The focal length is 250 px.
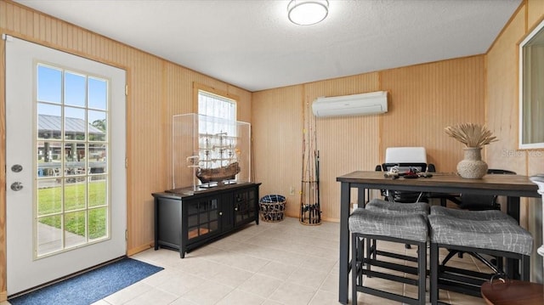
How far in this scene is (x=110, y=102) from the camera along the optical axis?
8.94 feet

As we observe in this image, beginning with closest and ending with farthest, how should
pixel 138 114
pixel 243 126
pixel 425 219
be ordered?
1. pixel 425 219
2. pixel 138 114
3. pixel 243 126

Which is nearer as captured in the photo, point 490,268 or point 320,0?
point 320,0

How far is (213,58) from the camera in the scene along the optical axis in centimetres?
327

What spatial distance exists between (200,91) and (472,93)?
12.3ft

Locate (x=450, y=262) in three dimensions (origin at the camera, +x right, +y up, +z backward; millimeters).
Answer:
(1842, -1138, -2615)

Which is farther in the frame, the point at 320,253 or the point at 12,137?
the point at 320,253

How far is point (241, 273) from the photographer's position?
7.94 feet

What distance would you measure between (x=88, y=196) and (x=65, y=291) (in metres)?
0.85

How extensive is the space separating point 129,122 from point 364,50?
2.88 m

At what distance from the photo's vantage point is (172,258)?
2.77 metres

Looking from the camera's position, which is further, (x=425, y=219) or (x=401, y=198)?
(x=401, y=198)

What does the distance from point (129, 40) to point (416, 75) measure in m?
3.70

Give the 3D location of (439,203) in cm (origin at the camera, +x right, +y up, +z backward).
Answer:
(227, -69, -345)

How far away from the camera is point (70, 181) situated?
2.41 metres

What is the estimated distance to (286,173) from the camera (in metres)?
4.66

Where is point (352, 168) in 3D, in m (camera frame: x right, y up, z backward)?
(1.29, -0.26, -4.08)

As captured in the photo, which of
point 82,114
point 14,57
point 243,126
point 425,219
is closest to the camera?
point 425,219

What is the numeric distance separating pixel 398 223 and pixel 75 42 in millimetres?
3207

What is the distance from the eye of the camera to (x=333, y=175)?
14.0 ft

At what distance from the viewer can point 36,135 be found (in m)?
2.17

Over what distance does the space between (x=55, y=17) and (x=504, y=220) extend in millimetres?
3881

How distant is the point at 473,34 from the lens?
8.75 feet
